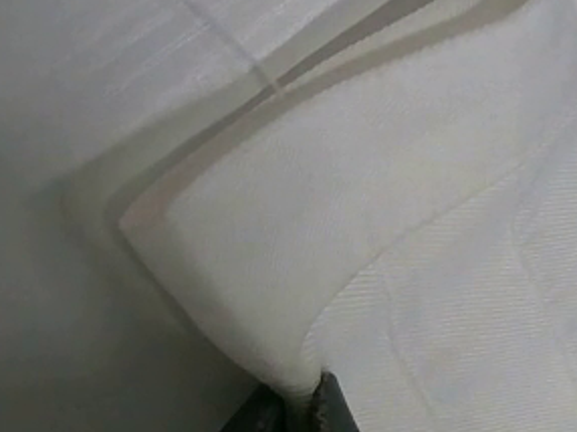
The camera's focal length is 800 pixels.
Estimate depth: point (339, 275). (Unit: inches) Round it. Around 6 in.
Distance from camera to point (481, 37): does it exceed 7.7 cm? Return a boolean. True
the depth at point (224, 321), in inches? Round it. That's 5 in.
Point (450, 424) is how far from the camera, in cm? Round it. Somewhere near 17 cm.
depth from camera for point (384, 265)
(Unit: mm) Its depth is about 152 mm.
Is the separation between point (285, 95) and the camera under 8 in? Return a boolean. True
